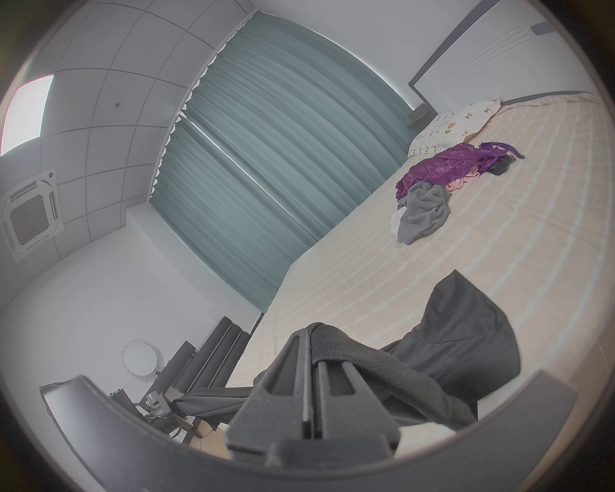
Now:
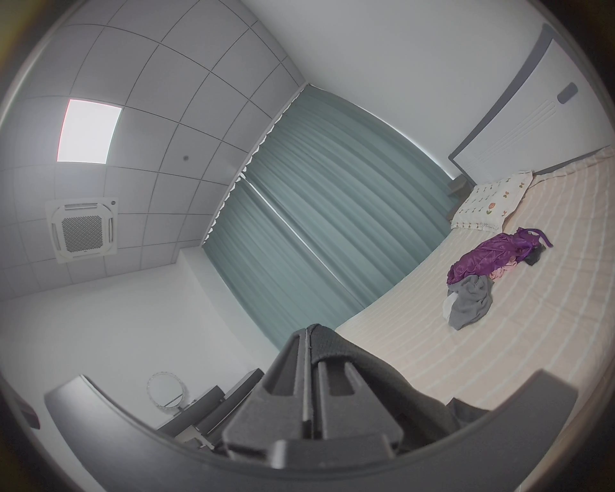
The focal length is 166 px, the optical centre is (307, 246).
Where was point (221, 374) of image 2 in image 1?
[189, 328]
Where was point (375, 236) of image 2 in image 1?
[327, 165]
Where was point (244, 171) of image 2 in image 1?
[184, 109]
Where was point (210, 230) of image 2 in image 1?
[155, 181]
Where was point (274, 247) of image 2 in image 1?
[221, 187]
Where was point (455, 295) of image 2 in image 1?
[404, 208]
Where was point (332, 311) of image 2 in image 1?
[287, 248]
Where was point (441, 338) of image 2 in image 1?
[389, 255]
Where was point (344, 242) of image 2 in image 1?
[294, 174]
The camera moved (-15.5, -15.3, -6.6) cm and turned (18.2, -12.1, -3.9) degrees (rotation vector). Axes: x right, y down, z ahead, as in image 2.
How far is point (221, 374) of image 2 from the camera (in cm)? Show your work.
Same point in image 1: (189, 328)
Lens distortion: too large to triangulate
Depth by eye ≈ 185.7 cm
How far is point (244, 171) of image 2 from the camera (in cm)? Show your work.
Same point in image 1: (184, 109)
Lens distortion: too large to triangulate
Depth by eye ≈ 233.0 cm
